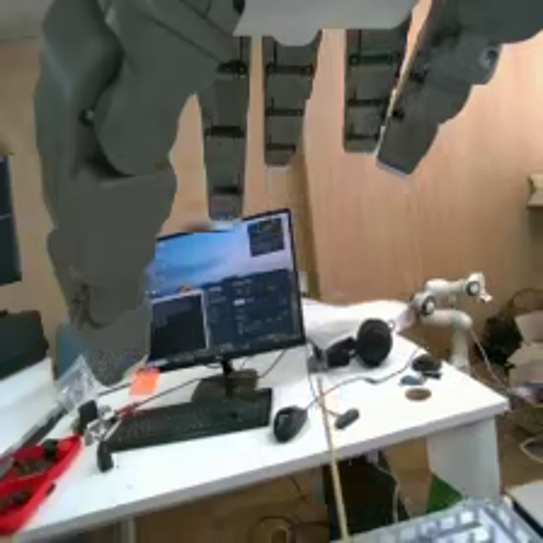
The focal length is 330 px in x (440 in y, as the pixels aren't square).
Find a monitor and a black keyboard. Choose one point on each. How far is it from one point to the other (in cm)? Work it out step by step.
Monitor: pixel (231, 292), depth ≈ 102.4 cm
Black keyboard: pixel (250, 410), depth ≈ 85.1 cm
Offset in the image plane ≈ 23.2 cm
Depth offset = 102.4 - 85.1 = 17.3 cm
Total distance = sqrt(offset in the image plane^2 + depth offset^2) = sqrt(23.2^2 + 17.3^2) = 28.9 cm
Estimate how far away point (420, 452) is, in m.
1.89
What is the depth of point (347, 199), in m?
2.54
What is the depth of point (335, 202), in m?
2.53
